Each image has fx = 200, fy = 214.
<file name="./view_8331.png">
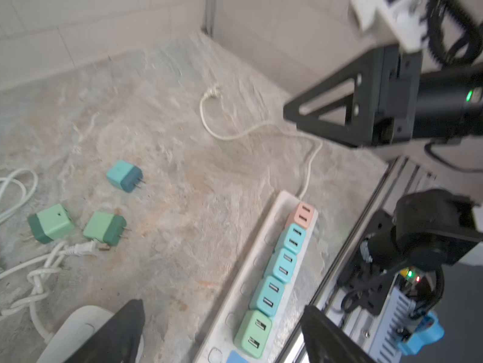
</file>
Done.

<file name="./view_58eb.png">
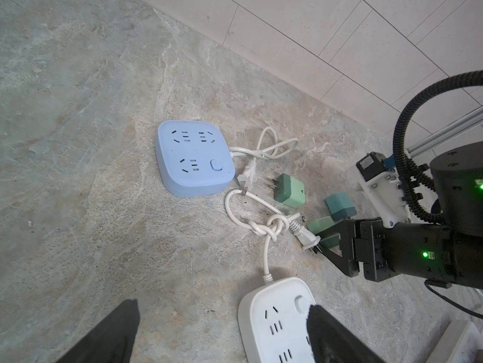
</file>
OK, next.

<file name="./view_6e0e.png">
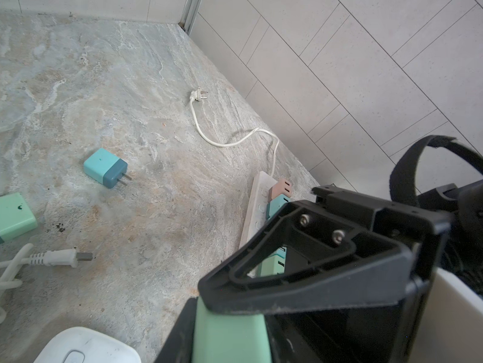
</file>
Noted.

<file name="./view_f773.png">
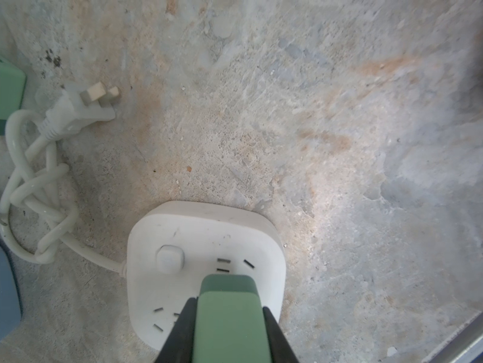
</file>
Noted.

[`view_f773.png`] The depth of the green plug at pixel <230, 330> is 0.065 meters.
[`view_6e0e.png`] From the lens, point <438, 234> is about 0.094 meters away.
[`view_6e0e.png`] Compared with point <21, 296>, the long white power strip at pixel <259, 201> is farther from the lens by 0.247 meters.
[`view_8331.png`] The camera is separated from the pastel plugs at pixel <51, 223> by 0.270 meters.
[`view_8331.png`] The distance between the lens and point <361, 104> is 0.173 meters.
